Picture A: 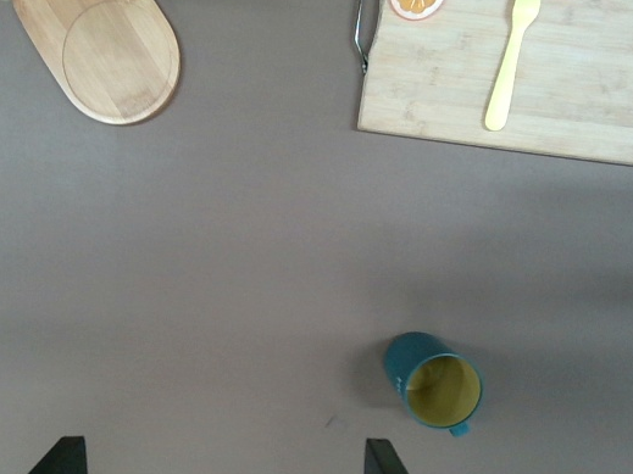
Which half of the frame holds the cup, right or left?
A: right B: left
A
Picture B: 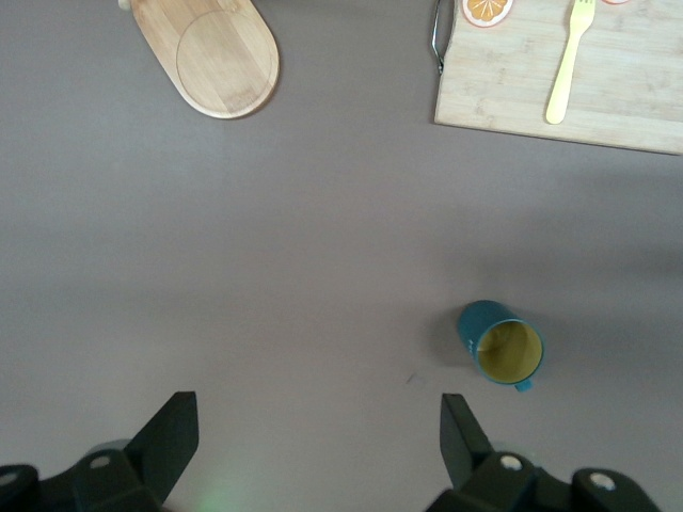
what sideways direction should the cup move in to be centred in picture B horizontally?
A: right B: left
B
